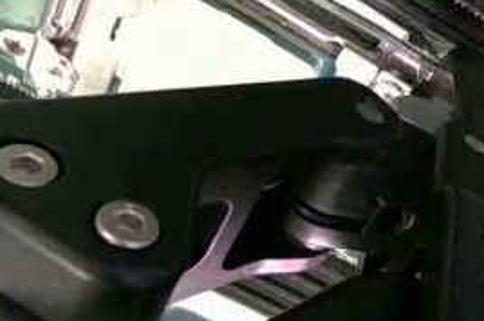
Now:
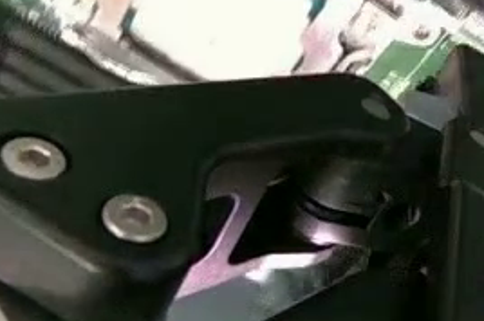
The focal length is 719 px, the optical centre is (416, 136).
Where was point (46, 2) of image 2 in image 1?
[23, 69]
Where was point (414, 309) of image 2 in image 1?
on the gripper
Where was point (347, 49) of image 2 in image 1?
hidden
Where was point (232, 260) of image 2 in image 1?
on the gripper
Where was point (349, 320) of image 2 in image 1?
on the gripper
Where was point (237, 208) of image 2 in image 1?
on the gripper
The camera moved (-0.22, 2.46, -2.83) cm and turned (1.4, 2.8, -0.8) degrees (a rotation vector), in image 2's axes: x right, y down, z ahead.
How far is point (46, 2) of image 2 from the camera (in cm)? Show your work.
Match in image 1: (23, 69)
Lens distortion: small
With the camera's turn undone = (23, 69) rotated by (-1.4, -2.8, 0.8) degrees = (-22, 79)
Parallax in y = 79 - 2 = 77 px
Pixels from centre = 79 - 136 = -57 px
Depth = (focal length * move down - pixels from centre * move ahead) / parallax = (719 * 2.46 - (-57) * (-2.83)) / 77 = (1768.74 - 161.31) / 77 = 1607.43 / 77 = 20.9 cm
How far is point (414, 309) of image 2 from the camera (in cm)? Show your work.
Match in image 1: it moves with the camera, so can't triangulate
Depth by eye: about 8.6 cm
